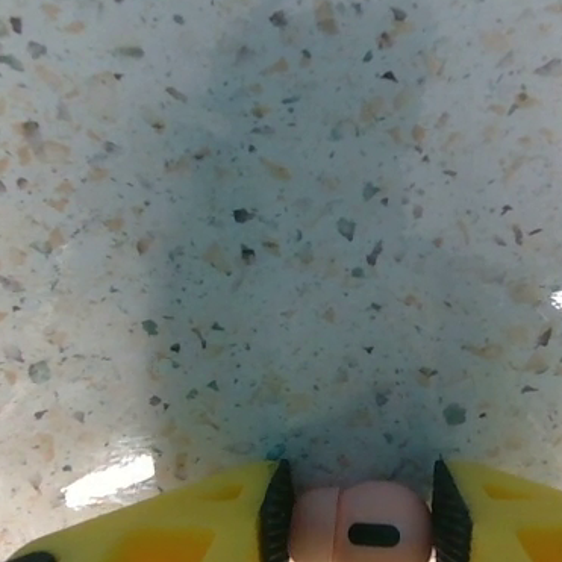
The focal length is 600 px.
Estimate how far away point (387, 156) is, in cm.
7.9
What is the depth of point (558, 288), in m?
0.086
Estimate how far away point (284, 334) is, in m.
0.085
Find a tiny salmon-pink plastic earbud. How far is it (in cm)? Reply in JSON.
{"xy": [367, 533], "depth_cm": 8.4}
